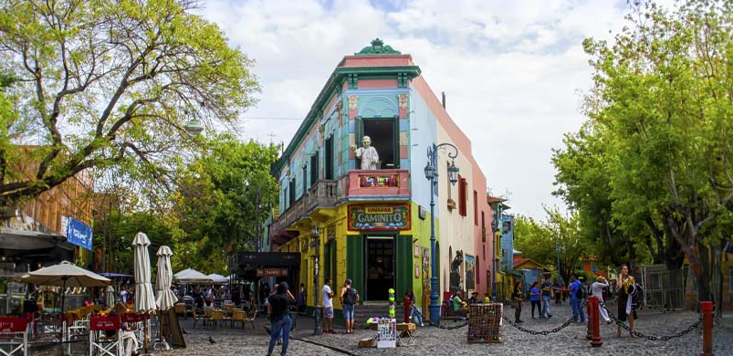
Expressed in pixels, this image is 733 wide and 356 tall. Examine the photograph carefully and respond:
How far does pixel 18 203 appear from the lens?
16063 mm

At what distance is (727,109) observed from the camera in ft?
73.1

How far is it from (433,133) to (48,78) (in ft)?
56.4

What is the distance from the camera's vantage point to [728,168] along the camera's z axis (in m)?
25.0

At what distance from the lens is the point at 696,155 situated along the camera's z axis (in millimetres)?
24387

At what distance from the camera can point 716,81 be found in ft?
79.1

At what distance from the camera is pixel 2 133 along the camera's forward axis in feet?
43.5

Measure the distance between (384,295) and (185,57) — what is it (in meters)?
12.8

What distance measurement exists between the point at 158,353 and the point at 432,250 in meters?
10.9

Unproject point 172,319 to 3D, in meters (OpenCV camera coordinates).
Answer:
(-4.19, 3.08, 18.28)

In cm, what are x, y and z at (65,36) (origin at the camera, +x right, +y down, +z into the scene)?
(-530, -248, 1491)

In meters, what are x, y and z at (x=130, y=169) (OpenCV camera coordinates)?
(-4.54, -0.17, 16.31)

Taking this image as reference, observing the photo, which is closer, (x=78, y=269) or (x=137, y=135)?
(x=137, y=135)

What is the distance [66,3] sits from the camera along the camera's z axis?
1615 centimetres

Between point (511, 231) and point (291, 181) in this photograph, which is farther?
point (511, 231)

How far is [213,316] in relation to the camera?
25744mm

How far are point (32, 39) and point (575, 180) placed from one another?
31260 mm

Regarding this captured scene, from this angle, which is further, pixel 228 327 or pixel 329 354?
pixel 228 327

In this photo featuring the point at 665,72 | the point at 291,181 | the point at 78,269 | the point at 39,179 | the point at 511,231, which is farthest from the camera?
the point at 511,231

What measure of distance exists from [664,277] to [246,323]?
17.0 meters

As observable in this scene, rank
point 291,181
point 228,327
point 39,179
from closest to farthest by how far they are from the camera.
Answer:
point 39,179
point 228,327
point 291,181

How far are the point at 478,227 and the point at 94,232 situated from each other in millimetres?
23762

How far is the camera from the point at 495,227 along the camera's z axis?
54.3 meters
